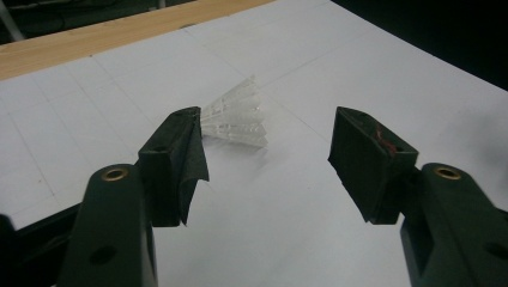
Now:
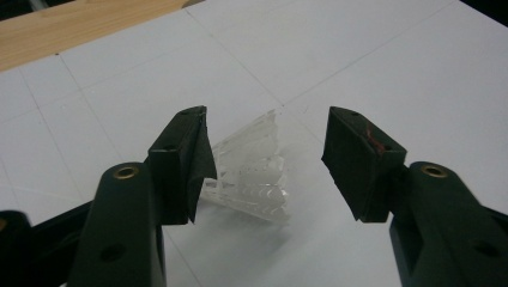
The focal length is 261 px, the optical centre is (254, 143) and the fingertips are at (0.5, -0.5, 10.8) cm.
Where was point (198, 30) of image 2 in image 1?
[193, 42]
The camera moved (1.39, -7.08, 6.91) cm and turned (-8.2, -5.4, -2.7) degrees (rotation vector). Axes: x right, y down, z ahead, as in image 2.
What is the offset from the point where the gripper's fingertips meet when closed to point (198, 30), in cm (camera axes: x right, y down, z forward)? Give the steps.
Match in image 1: (193, 42)
Lens distortion: small
Corrected for the turn = (193, 42) rotated by (8.2, 5.4, 2.7) degrees = (221, -4)
Shift in y = -4 - 30 = -34 px
Pixels from centre = -4 - 143 = -147 px
Depth = (focal length * move down - pixels from centre * move ahead) / shift = (261 * (-7.08) - (-147) * 6.91) / (-34) = (-1847.88 - (-1015.77)) / (-34) = -832.11 / (-34) = 24.5 cm
Right of the camera ≈ -5.3 cm
Down from the camera ≈ -10.7 cm
From the fingertips = (right, down, depth) - fingertips = (-5.3, -10.7, 24.5) - (0.5, -0.5, 10.8) = (-5.8, -10.2, 13.7) cm
Is that point where the fingertips would close? no
